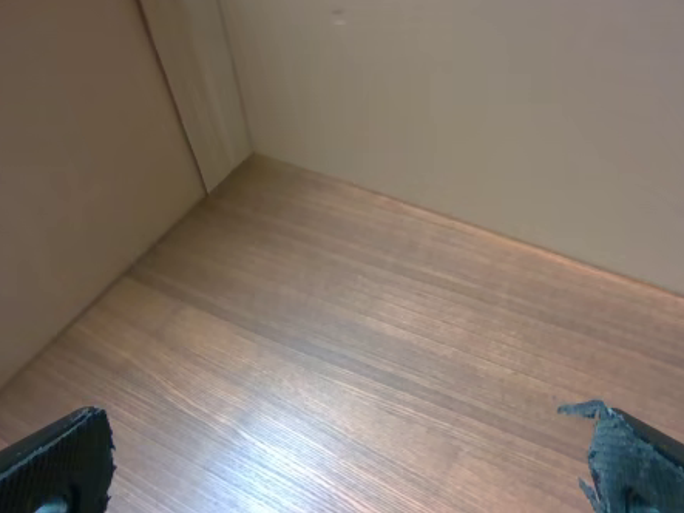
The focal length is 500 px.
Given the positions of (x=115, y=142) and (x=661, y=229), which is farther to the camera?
(x=115, y=142)

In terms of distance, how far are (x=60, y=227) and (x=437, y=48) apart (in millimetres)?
465

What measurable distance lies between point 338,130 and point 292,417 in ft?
1.240

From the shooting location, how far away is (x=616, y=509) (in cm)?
8.5

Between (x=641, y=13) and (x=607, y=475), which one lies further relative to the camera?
(x=641, y=13)

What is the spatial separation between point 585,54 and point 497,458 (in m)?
0.380

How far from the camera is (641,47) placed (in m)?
0.412

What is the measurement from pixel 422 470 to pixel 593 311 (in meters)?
0.271

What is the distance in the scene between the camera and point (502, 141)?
0.552m

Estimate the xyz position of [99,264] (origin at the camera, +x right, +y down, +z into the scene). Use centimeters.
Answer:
(-30.9, 1.1, 64.6)

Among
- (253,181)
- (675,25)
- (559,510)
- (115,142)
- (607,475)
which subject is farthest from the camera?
(253,181)

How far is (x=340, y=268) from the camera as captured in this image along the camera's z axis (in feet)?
2.109

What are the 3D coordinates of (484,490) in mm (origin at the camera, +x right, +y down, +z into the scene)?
(130, 213, 452)

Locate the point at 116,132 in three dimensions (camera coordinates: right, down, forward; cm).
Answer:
(-26.7, -14.8, 59.9)

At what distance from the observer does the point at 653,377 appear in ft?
1.654

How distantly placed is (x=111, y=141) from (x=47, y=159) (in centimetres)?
8.0

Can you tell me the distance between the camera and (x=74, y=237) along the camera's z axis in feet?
1.972

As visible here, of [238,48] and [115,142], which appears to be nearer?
[115,142]

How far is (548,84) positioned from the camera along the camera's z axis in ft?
1.571

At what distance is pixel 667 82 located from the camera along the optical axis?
420 mm

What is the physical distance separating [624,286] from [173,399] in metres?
0.529

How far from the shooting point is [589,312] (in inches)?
22.15

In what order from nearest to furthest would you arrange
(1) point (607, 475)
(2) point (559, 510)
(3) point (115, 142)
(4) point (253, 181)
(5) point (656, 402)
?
(1) point (607, 475) → (2) point (559, 510) → (5) point (656, 402) → (3) point (115, 142) → (4) point (253, 181)
